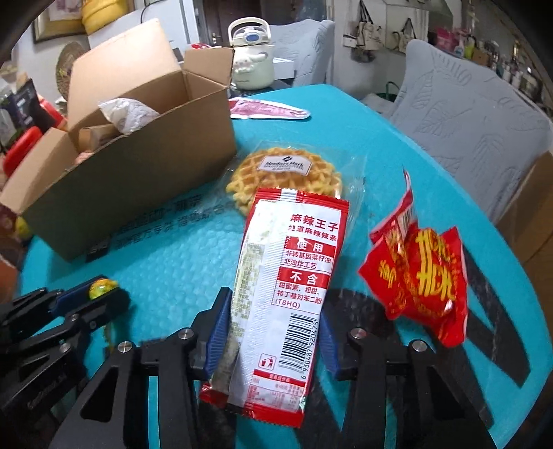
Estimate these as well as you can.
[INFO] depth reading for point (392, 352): 6.6 centimeters.
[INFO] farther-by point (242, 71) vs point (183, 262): 20.0 centimeters.
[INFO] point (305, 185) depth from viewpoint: 14.7 centimeters.
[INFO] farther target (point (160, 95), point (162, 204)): Point (160, 95).
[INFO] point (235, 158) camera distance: 19.8 centimeters.
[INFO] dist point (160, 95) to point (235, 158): 23.6 centimeters.
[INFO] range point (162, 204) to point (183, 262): 7.5 centimeters.
